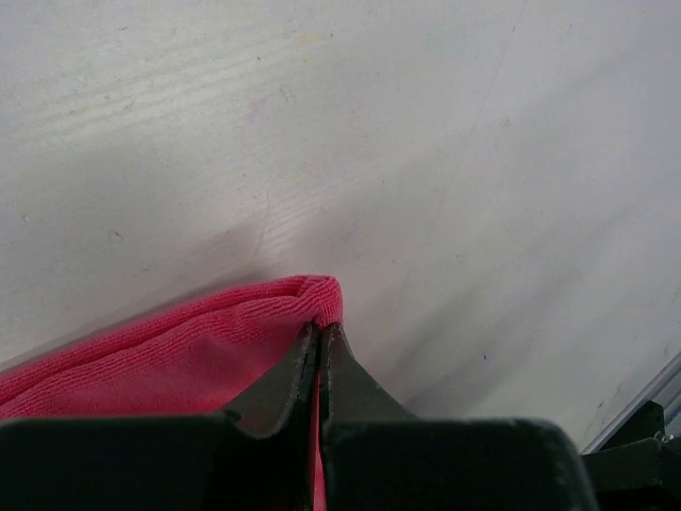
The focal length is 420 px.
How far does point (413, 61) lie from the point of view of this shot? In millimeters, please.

200

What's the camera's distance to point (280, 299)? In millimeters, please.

154

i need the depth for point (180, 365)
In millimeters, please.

159

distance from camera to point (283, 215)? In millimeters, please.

186

